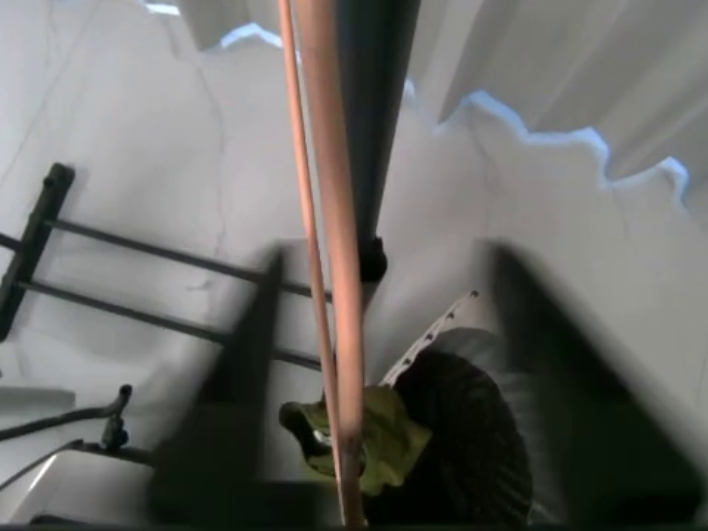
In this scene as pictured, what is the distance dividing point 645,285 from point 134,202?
1154mm

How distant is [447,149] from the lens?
1097mm

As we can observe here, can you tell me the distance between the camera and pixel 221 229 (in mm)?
1056

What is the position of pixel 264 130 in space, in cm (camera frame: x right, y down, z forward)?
(-20.6, -31.1, 110.0)

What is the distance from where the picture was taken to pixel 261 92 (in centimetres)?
111.7

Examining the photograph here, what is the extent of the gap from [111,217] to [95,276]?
0.135m

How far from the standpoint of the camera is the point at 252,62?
3.707 ft

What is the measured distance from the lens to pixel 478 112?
1104mm

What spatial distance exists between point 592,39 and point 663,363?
0.695m

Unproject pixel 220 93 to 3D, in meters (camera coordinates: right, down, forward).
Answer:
(-0.313, -0.403, 1.115)

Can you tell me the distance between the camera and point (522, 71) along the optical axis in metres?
0.932

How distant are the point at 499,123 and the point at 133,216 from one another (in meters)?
0.856

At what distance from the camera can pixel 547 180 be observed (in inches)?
42.76

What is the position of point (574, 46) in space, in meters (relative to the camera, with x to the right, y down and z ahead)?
(0.375, -0.373, 0.808)

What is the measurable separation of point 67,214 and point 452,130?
89.2 centimetres

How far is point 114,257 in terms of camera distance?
40.94 inches

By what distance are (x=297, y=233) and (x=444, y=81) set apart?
441mm

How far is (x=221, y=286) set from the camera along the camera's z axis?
103.0cm
